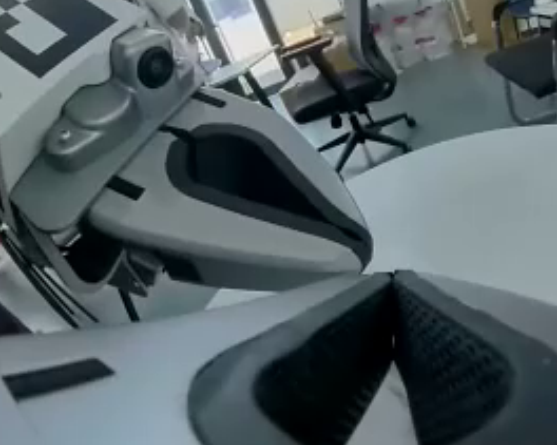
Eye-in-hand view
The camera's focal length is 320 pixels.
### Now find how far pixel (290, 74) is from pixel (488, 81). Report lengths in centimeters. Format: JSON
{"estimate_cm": 264.0}

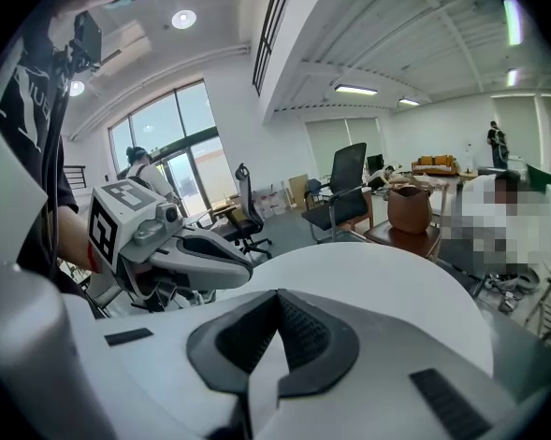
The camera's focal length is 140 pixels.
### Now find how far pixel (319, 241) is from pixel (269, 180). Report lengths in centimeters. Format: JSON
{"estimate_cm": 254.8}

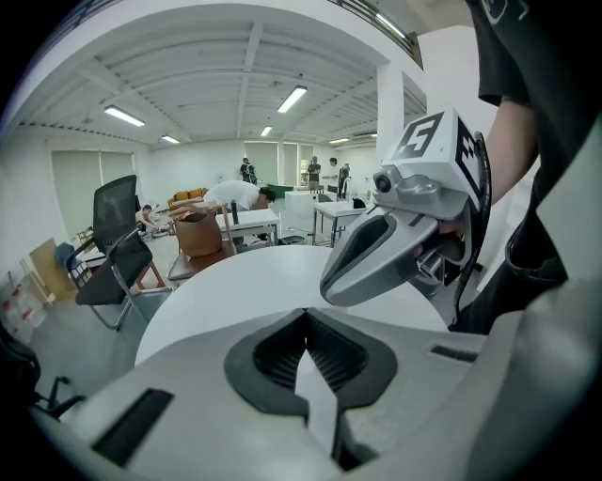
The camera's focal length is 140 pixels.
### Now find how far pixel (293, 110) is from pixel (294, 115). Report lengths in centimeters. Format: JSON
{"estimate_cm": 30.1}

